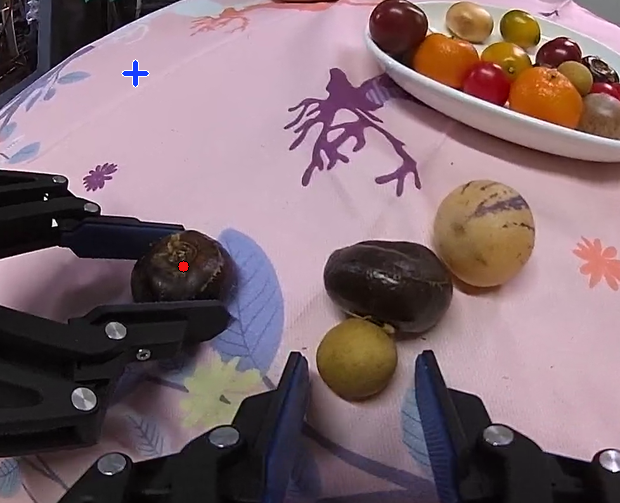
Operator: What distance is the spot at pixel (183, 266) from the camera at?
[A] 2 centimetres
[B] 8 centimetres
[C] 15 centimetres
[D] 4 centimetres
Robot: [C] 15 centimetres
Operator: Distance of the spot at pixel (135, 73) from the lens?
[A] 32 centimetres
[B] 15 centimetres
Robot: [A] 32 centimetres
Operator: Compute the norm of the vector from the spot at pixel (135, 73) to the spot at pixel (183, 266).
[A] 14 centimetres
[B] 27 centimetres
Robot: [B] 27 centimetres
